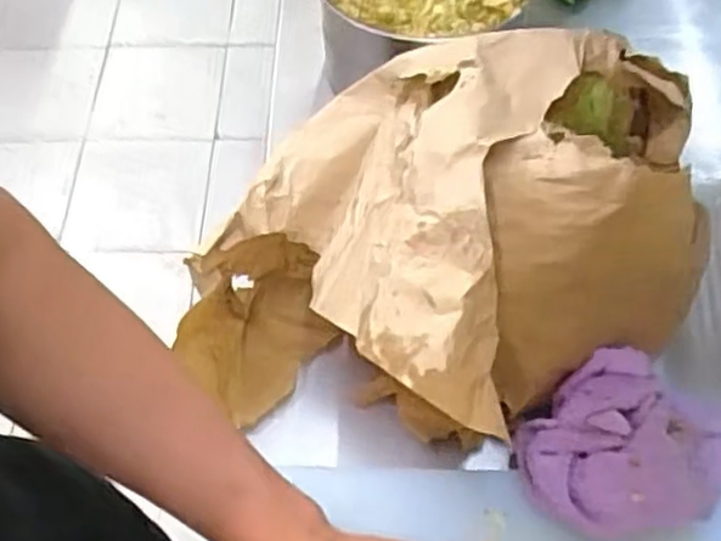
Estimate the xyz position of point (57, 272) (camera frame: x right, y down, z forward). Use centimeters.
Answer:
(-15.6, 0.1, 41.0)

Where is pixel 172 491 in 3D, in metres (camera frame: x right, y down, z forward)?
(-0.101, 0.119, 0.432)

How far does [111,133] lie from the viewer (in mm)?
1953

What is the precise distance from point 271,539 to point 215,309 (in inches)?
8.55

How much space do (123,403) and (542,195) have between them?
0.27 m

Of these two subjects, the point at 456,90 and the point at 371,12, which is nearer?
the point at 456,90

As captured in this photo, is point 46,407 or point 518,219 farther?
point 518,219

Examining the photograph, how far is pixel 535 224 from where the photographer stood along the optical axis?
491 mm

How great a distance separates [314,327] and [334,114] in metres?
0.16

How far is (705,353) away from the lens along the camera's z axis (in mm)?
652

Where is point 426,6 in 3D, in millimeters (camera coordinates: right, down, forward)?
(57, -230, 703)

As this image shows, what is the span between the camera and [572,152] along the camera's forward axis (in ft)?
1.61

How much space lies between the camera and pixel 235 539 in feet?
1.43

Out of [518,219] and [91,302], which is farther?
[518,219]

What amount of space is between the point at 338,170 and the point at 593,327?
0.688ft

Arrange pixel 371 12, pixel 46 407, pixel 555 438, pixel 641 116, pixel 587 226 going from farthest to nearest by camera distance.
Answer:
pixel 371 12 → pixel 641 116 → pixel 555 438 → pixel 587 226 → pixel 46 407

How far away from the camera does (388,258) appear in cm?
50.2

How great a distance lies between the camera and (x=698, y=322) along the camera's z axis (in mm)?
648

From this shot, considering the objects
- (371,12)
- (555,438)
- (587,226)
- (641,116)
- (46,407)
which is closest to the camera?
(46,407)

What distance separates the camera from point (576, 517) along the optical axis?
512mm

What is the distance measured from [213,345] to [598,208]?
290mm

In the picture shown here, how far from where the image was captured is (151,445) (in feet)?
1.40

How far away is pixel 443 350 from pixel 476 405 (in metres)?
0.04
